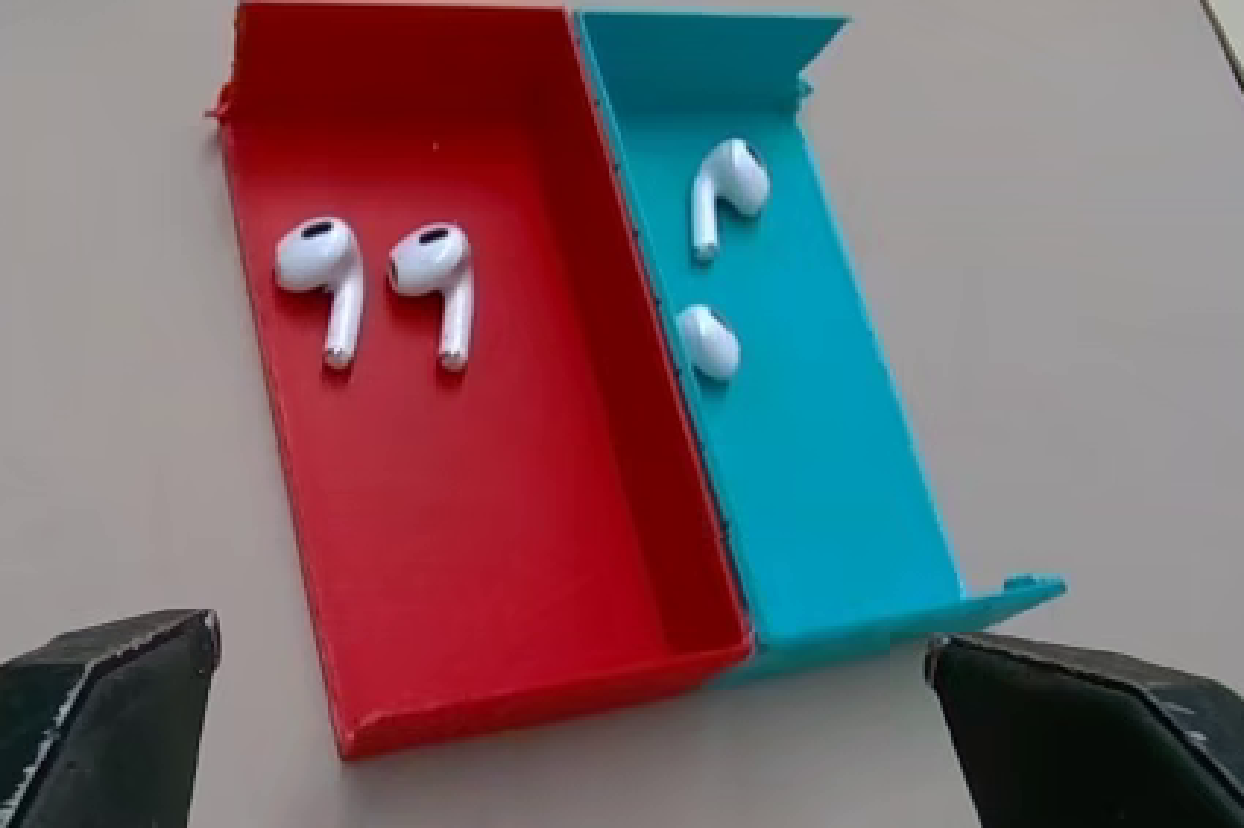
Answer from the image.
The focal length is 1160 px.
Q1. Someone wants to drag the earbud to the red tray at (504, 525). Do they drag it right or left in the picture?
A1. left

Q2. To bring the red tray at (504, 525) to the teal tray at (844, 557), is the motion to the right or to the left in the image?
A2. right

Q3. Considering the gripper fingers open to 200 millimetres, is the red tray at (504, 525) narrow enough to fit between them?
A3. yes

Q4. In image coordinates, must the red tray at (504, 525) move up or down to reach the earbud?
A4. up

